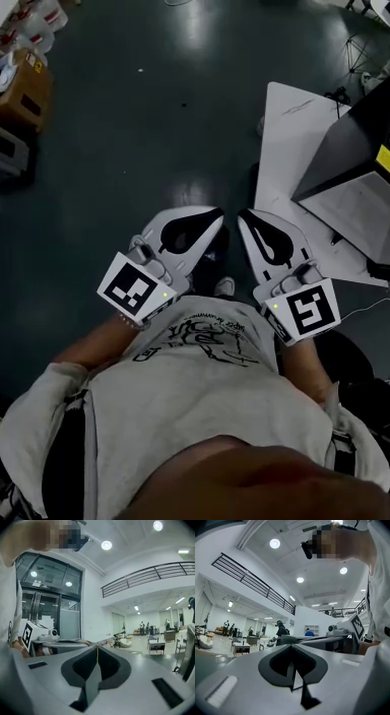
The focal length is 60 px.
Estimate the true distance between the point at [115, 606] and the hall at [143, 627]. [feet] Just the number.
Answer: 15.2
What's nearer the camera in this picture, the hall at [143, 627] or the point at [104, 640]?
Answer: point at [104, 640]
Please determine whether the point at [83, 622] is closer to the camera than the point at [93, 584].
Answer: yes
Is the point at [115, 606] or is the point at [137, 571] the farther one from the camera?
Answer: point at [115, 606]
